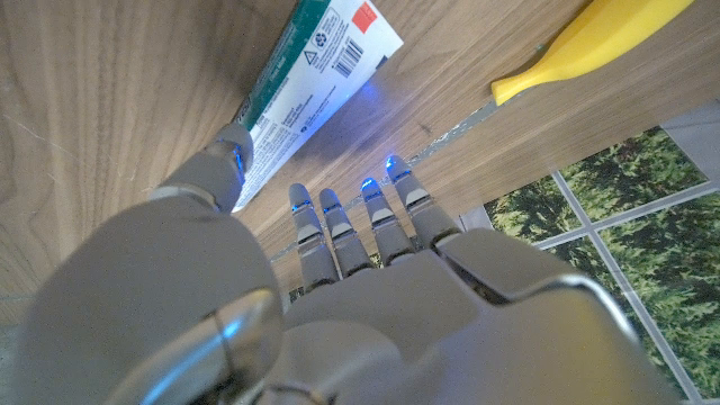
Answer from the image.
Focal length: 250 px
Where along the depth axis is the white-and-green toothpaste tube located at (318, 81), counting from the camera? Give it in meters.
Looks like 0.133 m.

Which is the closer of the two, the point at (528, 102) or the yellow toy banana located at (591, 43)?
The yellow toy banana located at (591, 43), it seems.

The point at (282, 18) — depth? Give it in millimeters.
About 119 mm from the camera.

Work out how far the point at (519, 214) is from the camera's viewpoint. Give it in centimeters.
Approximately 41.5 cm.

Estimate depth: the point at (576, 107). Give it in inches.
Its depth is about 9.5 in.

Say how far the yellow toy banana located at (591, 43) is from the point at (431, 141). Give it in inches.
4.6 in

